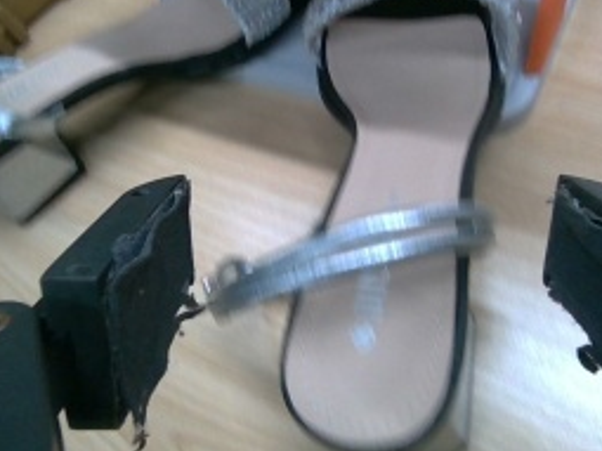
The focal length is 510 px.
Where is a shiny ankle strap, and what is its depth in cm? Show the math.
Pixel: (383, 239)
Edges: (339, 226), (351, 271)
Span in the image = sqrt((351 - 339)^2 + (271 - 226)^2) = 47 px
True span: about 1.4 cm
Depth = focal length * true span / span in the image = 510 * 1.4 / 47 = 15.2 cm
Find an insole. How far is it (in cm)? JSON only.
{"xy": [369, 355], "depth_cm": 14.4}
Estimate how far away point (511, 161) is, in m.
0.223
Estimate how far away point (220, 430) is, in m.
0.195
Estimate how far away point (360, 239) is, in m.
0.148
